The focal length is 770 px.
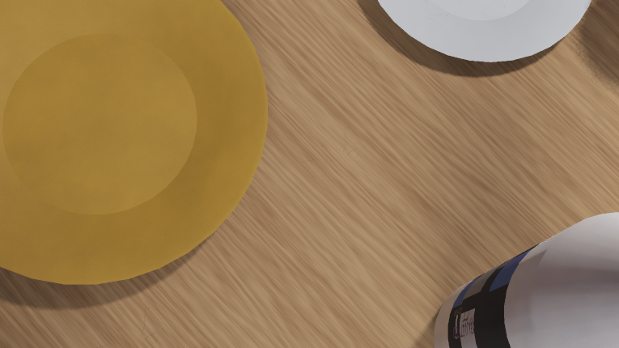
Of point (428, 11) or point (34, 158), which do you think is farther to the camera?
point (428, 11)

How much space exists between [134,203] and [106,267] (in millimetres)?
47

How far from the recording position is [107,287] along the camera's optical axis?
46.4 centimetres

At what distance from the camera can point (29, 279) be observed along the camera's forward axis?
464 mm

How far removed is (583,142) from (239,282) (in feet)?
0.80

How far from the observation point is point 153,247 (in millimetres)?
454

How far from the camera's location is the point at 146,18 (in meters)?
0.50

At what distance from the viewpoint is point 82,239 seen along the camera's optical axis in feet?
1.51

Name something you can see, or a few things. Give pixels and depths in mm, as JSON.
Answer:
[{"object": "plate", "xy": [103, 125], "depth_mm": 487}]

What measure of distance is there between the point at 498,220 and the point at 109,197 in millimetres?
245

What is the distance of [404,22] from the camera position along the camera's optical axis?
0.50m

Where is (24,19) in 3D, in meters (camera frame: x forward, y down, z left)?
(0.495, -0.099, 0.182)

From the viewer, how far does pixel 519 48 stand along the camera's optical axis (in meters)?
0.50

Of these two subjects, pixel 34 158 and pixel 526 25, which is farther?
pixel 526 25

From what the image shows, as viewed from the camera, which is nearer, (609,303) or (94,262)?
(609,303)

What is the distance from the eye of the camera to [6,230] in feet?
1.50

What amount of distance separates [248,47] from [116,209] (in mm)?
130

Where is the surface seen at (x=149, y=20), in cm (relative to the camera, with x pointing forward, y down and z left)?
(50.3, -10.0, 10.5)
